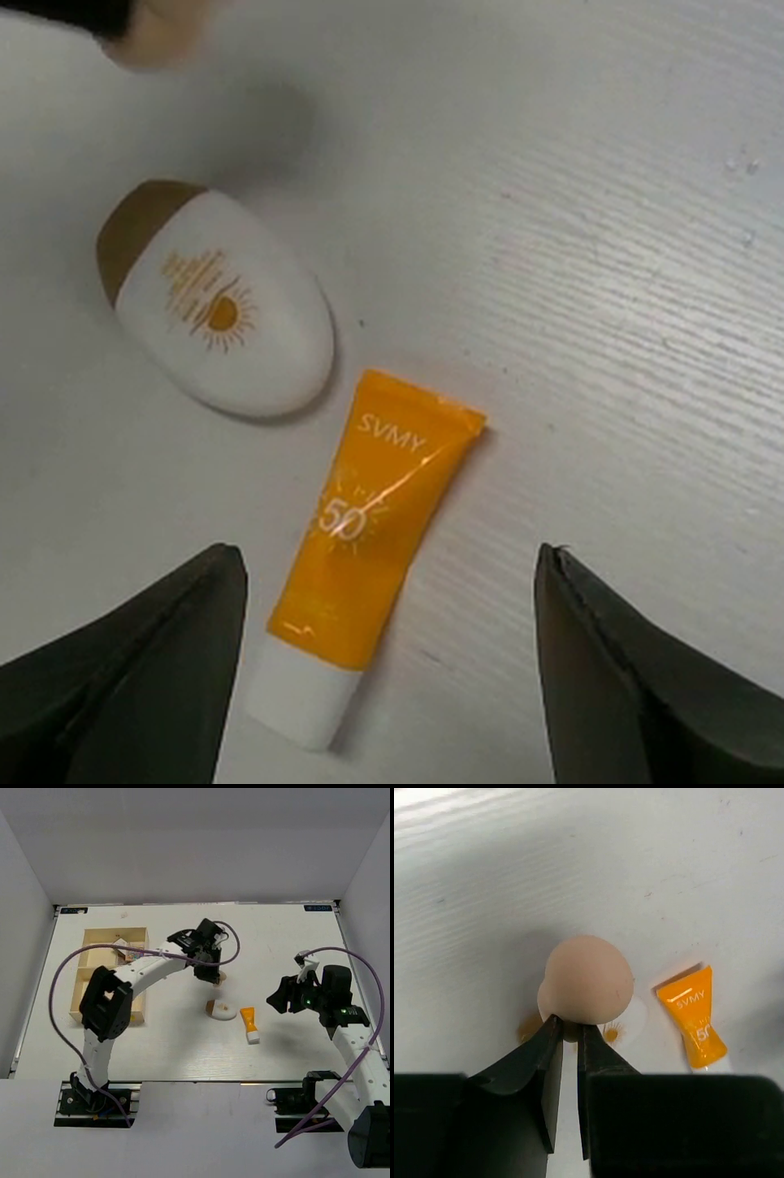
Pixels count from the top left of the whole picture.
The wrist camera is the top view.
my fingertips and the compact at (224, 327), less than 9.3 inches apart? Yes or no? yes
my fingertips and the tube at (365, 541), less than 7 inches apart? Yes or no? yes
